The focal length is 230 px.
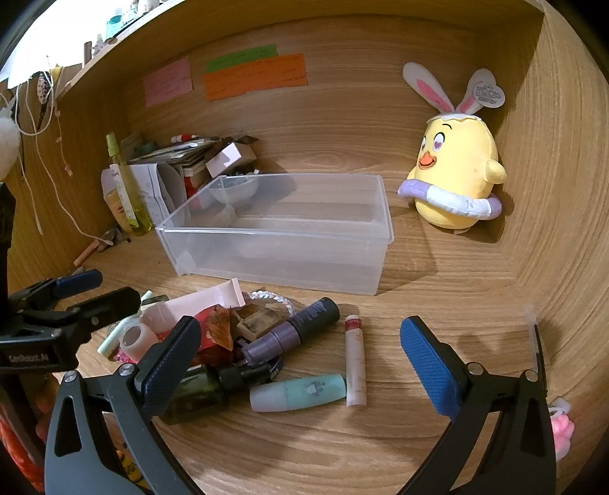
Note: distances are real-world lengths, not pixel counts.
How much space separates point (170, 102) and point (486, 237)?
2.217 ft

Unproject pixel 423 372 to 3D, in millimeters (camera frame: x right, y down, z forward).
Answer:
(51, 50, 78)

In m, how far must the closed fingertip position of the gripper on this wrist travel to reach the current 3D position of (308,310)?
0.069

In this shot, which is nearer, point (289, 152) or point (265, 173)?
point (289, 152)

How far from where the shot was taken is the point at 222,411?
0.484ft

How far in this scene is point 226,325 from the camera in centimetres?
18.7

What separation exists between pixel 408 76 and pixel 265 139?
29.5cm

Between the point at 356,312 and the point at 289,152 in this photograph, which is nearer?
the point at 356,312

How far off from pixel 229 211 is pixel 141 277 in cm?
18.4

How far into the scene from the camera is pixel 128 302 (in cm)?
12.0

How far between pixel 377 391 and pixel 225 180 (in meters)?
0.359

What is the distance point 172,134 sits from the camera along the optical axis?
0.439m

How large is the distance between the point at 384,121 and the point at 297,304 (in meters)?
0.341

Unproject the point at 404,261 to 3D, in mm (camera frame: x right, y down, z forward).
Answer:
(129, 11, 272)

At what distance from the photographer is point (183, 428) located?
0.441 feet

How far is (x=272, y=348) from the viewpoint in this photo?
0.174 metres

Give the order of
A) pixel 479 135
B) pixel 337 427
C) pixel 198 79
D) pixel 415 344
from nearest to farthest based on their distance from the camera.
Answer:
pixel 415 344, pixel 337 427, pixel 479 135, pixel 198 79

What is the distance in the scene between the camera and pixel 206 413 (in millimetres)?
136

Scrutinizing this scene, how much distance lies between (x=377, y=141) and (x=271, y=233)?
0.298 m

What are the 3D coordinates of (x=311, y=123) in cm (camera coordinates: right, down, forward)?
(2.1, -23.6, 38.5)

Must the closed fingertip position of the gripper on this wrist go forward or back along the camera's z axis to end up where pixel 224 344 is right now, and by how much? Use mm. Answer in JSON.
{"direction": "forward", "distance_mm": 41}

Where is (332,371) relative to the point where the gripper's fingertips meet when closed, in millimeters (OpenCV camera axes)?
(25, 61, 46)

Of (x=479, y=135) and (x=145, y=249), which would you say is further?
(x=145, y=249)

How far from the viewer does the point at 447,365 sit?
6.5 centimetres

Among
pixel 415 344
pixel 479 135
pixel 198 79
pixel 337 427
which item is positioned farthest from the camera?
pixel 198 79

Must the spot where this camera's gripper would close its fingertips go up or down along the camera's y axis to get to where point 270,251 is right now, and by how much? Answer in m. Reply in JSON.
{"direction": "up", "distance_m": 0.038}

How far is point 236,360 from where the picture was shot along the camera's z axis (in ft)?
0.590
